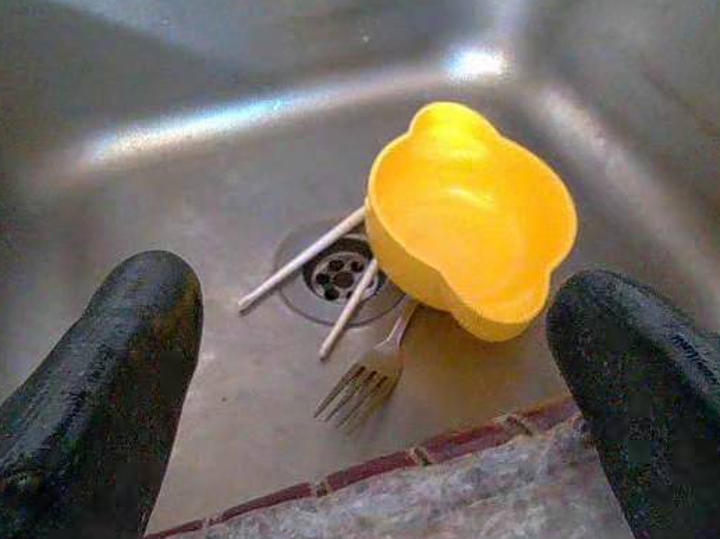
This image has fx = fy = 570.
* **front-most of the surface at (528, 80), the surface at (237, 369):** surface at (237, 369)
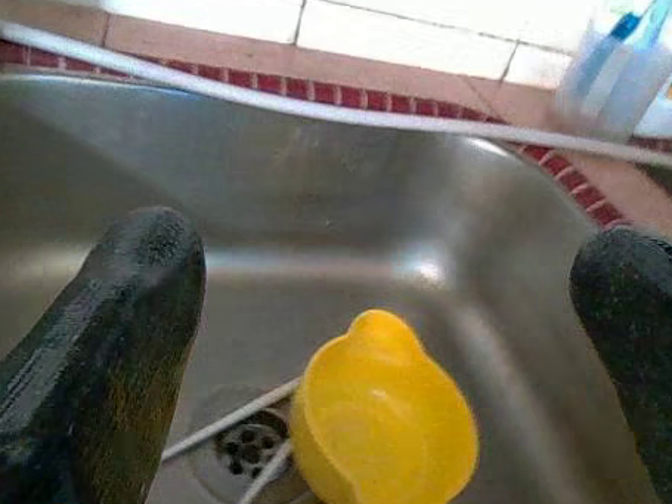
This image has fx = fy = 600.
* **front-most of the surface at (55, 365), the yellow cup at (383, 429):** surface at (55, 365)
